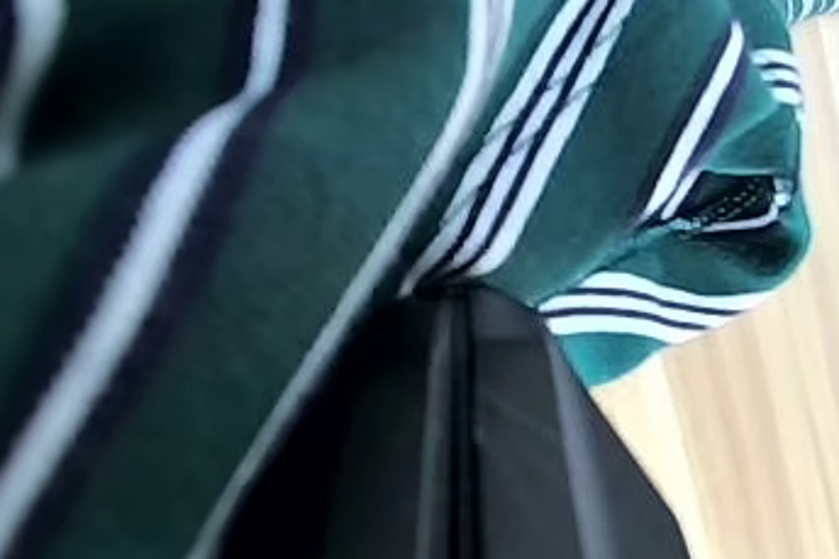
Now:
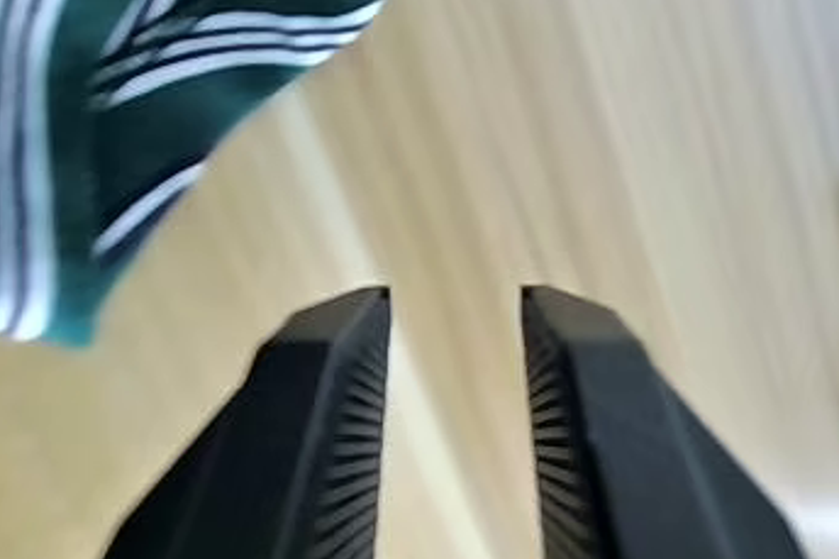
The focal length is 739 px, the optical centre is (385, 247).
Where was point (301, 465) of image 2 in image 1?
on the gripper
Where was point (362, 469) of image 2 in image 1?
on the gripper
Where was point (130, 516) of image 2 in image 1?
on the gripper
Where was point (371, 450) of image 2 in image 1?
on the gripper
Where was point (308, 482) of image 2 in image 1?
on the gripper
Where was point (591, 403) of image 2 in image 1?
on the gripper
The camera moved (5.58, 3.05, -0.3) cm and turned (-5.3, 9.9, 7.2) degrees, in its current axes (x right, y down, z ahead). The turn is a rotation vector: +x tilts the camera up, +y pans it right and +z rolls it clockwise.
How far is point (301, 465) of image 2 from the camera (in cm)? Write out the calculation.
In image 1: it moves with the camera, so can't triangulate
Estimated depth ~ 6.4 cm
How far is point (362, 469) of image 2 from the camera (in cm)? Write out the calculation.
In image 1: it moves with the camera, so can't triangulate
Estimated depth ~ 7.4 cm
